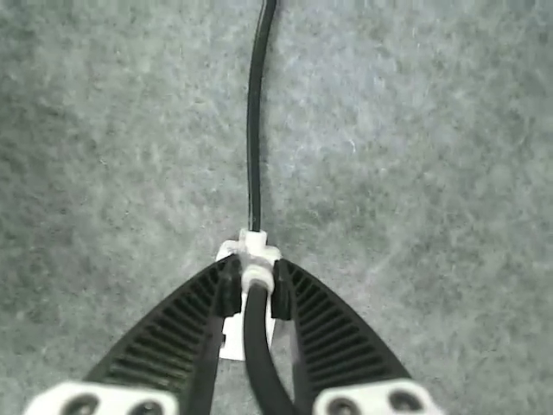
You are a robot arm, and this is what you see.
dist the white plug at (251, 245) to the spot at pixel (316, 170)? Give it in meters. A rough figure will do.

Roughly 0.05 meters in a straight line.

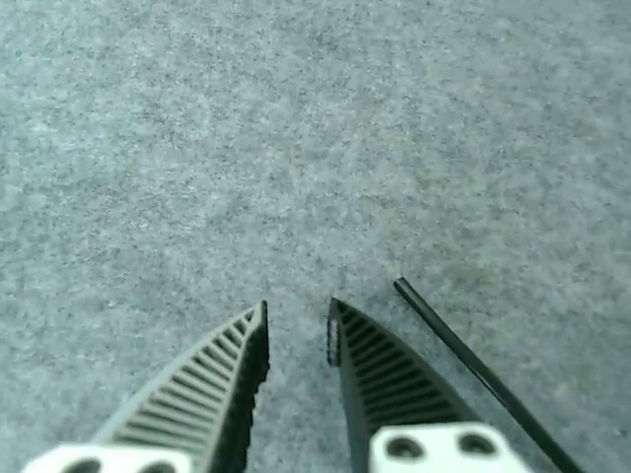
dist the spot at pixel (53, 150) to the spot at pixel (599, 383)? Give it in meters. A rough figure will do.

Roughly 0.25 meters in a straight line.

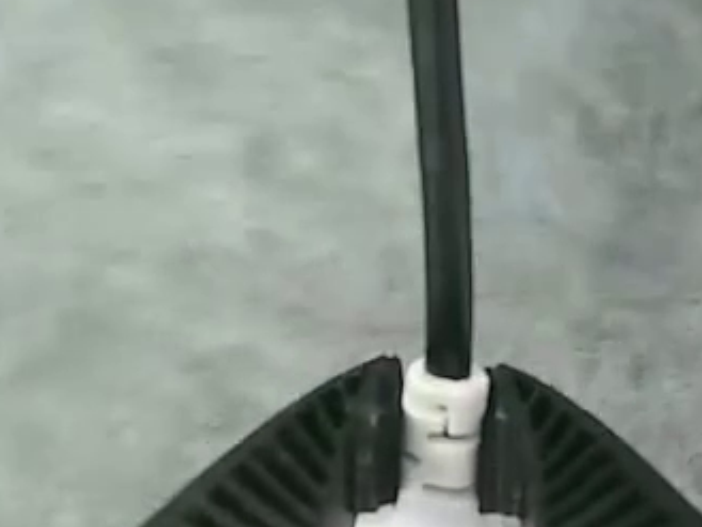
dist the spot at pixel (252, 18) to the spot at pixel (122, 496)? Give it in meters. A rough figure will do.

Roughly 0.10 meters in a straight line.

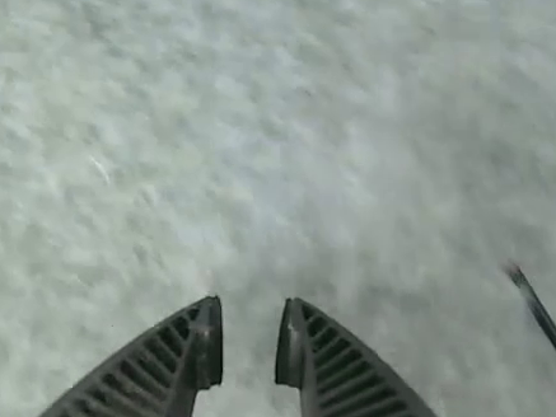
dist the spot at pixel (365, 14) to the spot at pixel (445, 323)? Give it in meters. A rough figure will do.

Roughly 0.11 meters in a straight line.

